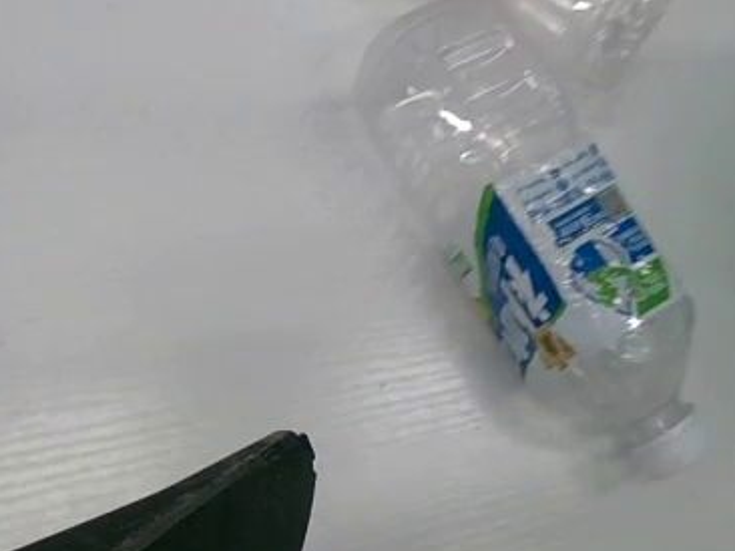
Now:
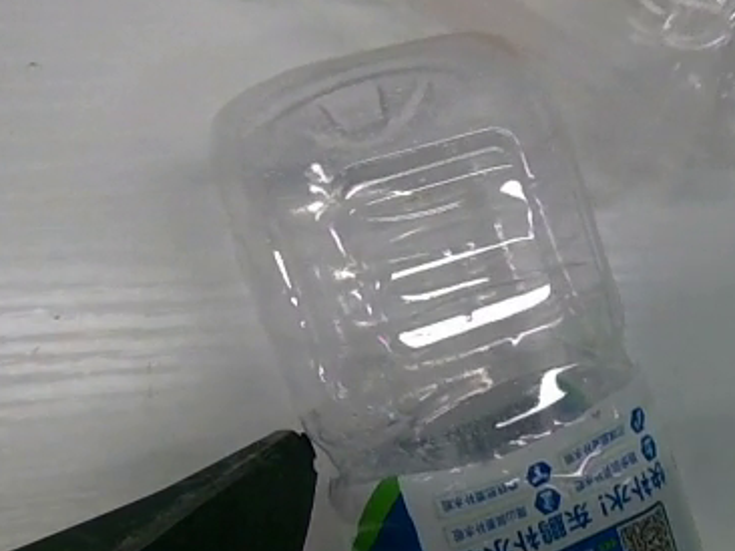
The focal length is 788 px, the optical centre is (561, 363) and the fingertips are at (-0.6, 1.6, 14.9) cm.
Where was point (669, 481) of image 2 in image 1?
[616, 176]
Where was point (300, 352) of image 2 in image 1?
[418, 175]
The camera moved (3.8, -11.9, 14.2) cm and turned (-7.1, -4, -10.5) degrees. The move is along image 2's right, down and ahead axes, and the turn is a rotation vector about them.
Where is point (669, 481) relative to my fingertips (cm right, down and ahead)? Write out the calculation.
In image 1: (616, 176)
Lens distortion: small
Without the rotation = (616, 176) rotated by (7.1, 4, 10.5) degrees = (719, 87)
Shift in y = 87 - 481 = -394 px
Pixels from centre = 87 - 363 = -276 px
Depth = (focal length × move down - pixels from centre × move ahead) / shift = (788 × (-11.9) - (-276) × 14.2) / (-394) = (-9377.2 - (-3919.2)) / (-394) = -5458 / (-394) = 13.9 cm
Right of the camera = (x - centre x) × depth / focal length = (669 - 561) × 13.9 / 788 = 1.9 cm
Down from the camera = (y - centre y) × depth / focal length = (481 - 363) × 13.9 / 788 = 2.1 cm
From the fingertips = (right, down, depth) - fingertips = (1.9, 2.1, 13.9) - (-0.6, 1.6, 14.9) = (2.5, 0.5, -1.0) cm
Between the fingers? maybe
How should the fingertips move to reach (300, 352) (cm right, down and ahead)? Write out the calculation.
In image 1: (418, 175)
Lens distortion: small
Without the rotation = (418, 175) rotated by (7.1, 4, 10.5) degrees = (516, 52)
Shift in y = 52 - 352 = -300 px
Pixels from centre = 52 - 363 = -311 px
Depth = (focal length × move down - pixels from centre × move ahead) / shift = (788 × (-11.9) - (-311) × 14.2) / (-300) = (-9377.2 - (-4416.2)) / (-300) = -4961 / (-300) = 16.5 cm
Right of the camera = (x - centre x) × depth / focal length = (300 - 561) × 16.5 / 788 = -5.5 cm
Down from the camera = (y - centre y) × depth / focal length = (352 - 363) × 16.5 / 788 = -0.2 cm
From the fingertips = (right, down, depth) - fingertips = (-5.5, -0.2, 16.5) - (-0.6, 1.6, 14.9) = (-4.9, -1.8, 1.6) cm
Between the fingers? no
